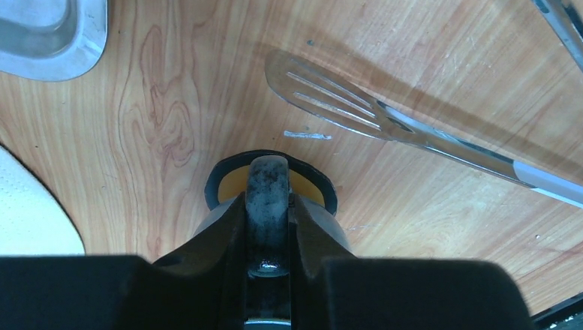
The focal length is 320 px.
<question>how far away is the point at (565, 235) from the camera in this shot</question>
<answer>9.3 in.</answer>
<question>I want to know how far the point at (298, 87) is from the point at (313, 56).</question>
<answer>0.7 in.</answer>
<question>How far off is the point at (19, 204) from whoever took this picture?</question>
<answer>8.1 in.</answer>
<question>Find the distance between the point at (295, 221) and the camera.</question>
<answer>4.2 in.</answer>
<question>the depth at the point at (28, 20)?</question>
<answer>5.2 in.</answer>
<question>What's the distance between the point at (565, 235) and the point at (19, 204)?</question>
<answer>14.9 in.</answer>
<question>How far does the point at (313, 56) lie from the point of view of this shot?</question>
<answer>5.7 in.</answer>
<question>How much distance separates the camera from the point at (482, 53)?</question>
<answer>5.7 in.</answer>
